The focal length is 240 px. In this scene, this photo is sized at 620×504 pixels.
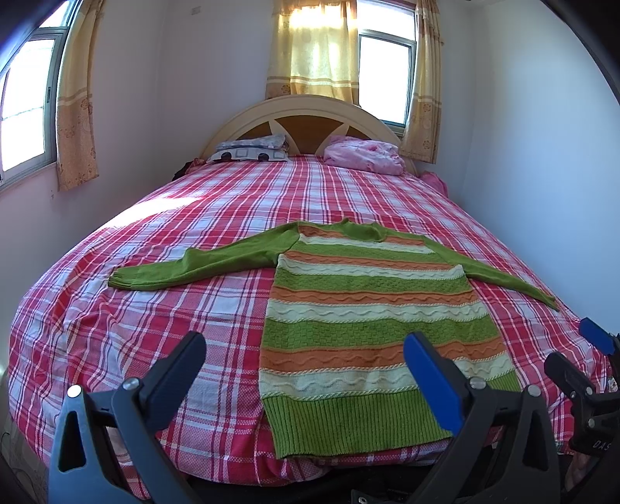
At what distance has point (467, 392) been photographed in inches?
2.29

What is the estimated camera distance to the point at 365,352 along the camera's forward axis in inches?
11.29

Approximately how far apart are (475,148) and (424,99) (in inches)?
29.31

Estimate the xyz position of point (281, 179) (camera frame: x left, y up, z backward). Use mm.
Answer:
(100, 397, -1062)

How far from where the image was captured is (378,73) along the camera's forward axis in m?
1.495

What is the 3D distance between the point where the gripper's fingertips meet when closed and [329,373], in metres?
0.164

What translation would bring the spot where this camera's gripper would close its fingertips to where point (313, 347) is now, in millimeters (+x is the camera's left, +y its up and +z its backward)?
(-14, -72, -163)

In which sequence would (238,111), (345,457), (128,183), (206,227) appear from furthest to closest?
(238,111)
(128,183)
(206,227)
(345,457)

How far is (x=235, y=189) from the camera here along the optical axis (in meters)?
0.930

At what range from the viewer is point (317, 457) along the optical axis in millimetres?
178

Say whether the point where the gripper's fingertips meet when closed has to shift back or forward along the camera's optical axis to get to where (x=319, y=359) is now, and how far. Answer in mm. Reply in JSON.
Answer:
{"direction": "forward", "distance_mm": 148}

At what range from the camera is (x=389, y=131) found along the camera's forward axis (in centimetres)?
164.5

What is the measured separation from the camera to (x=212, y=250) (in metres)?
0.493

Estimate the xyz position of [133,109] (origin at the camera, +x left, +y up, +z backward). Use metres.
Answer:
(1.340, 1.219, -1.209)

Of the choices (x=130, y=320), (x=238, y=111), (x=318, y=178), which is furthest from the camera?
(x=238, y=111)

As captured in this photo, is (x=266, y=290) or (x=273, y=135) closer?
(x=266, y=290)

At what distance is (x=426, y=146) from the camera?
5.318ft

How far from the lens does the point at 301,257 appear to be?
0.479 m

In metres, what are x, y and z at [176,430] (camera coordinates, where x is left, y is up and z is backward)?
(0.146, -0.192, -0.196)

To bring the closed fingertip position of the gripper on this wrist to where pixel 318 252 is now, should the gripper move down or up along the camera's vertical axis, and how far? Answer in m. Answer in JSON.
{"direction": "up", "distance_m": 0.061}

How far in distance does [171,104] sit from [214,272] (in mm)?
2140

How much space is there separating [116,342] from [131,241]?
1.238ft

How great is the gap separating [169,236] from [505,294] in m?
0.849

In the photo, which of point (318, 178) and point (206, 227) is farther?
point (318, 178)

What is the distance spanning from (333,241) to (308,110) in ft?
5.197

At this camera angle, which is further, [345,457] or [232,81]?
[232,81]
